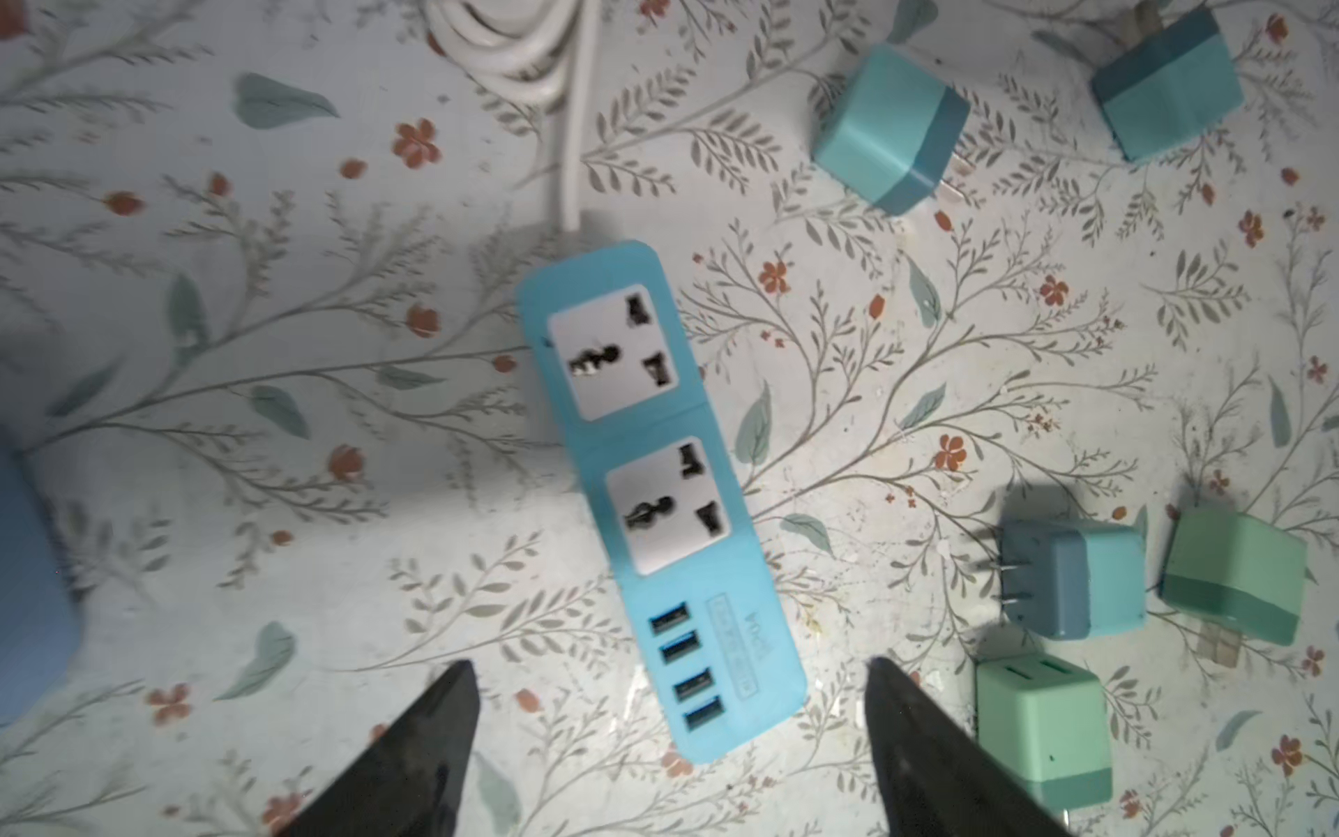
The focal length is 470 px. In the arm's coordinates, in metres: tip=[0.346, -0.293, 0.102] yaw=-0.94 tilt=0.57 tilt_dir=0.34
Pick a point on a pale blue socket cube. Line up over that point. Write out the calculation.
Pale blue socket cube: pixel (1071, 582)
Spot straight below the gripper: (633, 603)
Error right in the image ≈ 0.173 m
Error up in the image ≈ -0.002 m
Image right, in the arm's axes = (cos(yaw), sin(yaw)) = (cos(-0.94), sin(-0.94)) = (0.590, -0.808)
Image up, in the arm's axes = (-sin(yaw), cos(yaw)) = (0.808, 0.590)
Move = error right * image right + error up * image up = 0.173 * (0.590, -0.808) + (-0.002) * (0.808, 0.590) = (0.100, -0.141) m
Target = tip + move = (0.346, -0.293) + (0.100, -0.141) = (0.446, -0.434) m
Distance to move = sqrt(0.100^2 + (-0.141)^2) = 0.173 m
Lined up before moving (within 0.02 m)? 0.173 >= 0.02, so no
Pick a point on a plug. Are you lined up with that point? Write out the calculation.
Plug: pixel (662, 489)
Spot straight below the gripper: (633, 603)
Error right in the image ≈ 0.009 m
Error up in the image ≈ 0.033 m
Image right, in the arm's axes = (cos(yaw), sin(yaw)) = (cos(-0.94), sin(-0.94)) = (0.590, -0.808)
Image up, in the arm's axes = (-sin(yaw), cos(yaw)) = (0.808, 0.590)
Move = error right * image right + error up * image up = 0.009 * (0.590, -0.808) + 0.033 * (0.808, 0.590) = (0.032, 0.012) m
Target = tip + move = (0.346, -0.293) + (0.032, 0.012) = (0.378, -0.281) m
Distance to move = sqrt(0.032^2 + 0.012^2) = 0.034 m
Lined up (within 0.02 m)? 0.034 >= 0.02, so no
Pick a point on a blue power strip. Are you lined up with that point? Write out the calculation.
Blue power strip: pixel (602, 326)
Spot straight below the gripper: (633, 603)
Error right in the image ≈ -0.011 m
Error up in the image ≈ 0.082 m
Image right, in the arm's axes = (cos(yaw), sin(yaw)) = (cos(-0.94), sin(-0.94)) = (0.590, -0.808)
Image up, in the arm's axes = (-sin(yaw), cos(yaw)) = (0.808, 0.590)
Move = error right * image right + error up * image up = -0.011 * (0.590, -0.808) + 0.082 * (0.808, 0.590) = (0.060, 0.057) m
Target = tip + move = (0.346, -0.293) + (0.060, 0.057) = (0.406, -0.236) m
Distance to move = sqrt(0.060^2 + 0.057^2) = 0.083 m
Lined up (within 0.02 m)? 0.083 >= 0.02, so no
